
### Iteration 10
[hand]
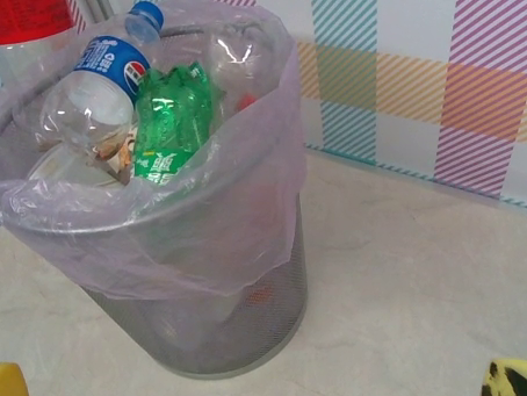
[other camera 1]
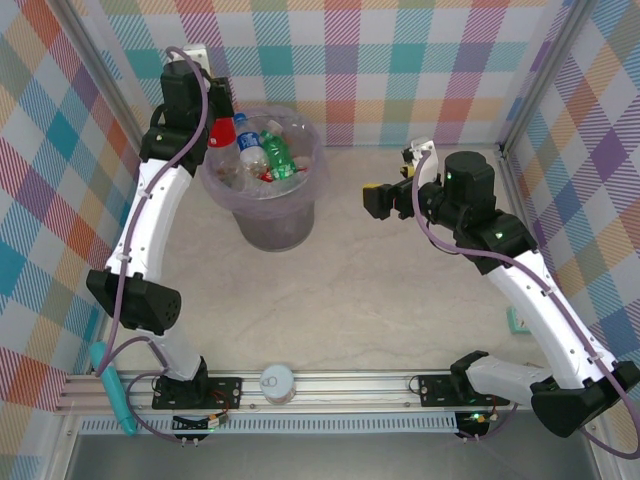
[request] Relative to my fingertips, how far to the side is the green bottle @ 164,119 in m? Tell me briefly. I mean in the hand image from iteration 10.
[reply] 0.063 m to the left, approximately.
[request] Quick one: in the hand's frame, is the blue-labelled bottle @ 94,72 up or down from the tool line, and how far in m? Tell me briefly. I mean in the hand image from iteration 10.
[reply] Estimate: 0.016 m up.

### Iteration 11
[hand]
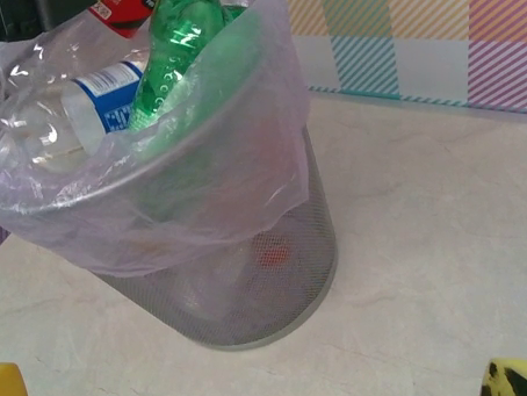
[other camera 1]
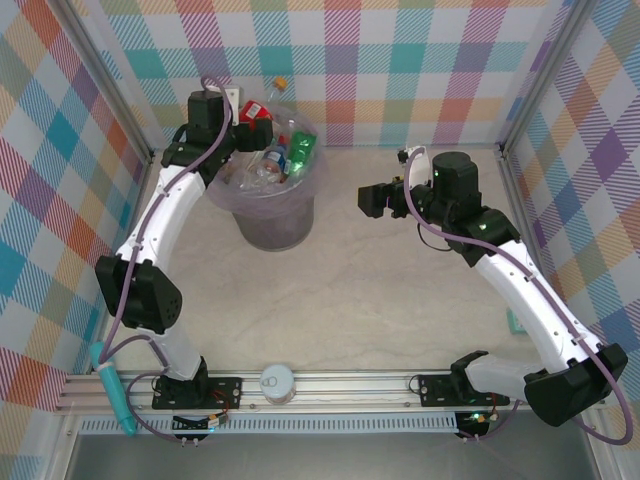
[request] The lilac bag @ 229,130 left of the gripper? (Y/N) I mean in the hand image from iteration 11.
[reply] Y.
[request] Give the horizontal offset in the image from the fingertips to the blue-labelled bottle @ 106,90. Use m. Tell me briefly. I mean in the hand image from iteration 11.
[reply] Best guess: 0.090 m to the left.
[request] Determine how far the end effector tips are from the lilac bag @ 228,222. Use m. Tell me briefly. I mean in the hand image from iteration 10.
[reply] Around 0.209 m to the lilac bag @ 228,222.
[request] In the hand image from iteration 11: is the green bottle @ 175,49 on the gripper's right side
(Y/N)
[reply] N.
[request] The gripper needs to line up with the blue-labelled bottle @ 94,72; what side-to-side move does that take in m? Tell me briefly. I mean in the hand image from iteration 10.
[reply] It comes to 0.116 m to the left.
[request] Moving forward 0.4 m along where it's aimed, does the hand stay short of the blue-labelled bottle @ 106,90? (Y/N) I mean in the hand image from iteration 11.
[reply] N.
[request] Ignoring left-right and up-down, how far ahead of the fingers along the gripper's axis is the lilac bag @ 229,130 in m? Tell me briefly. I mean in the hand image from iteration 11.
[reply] 0.167 m forward.
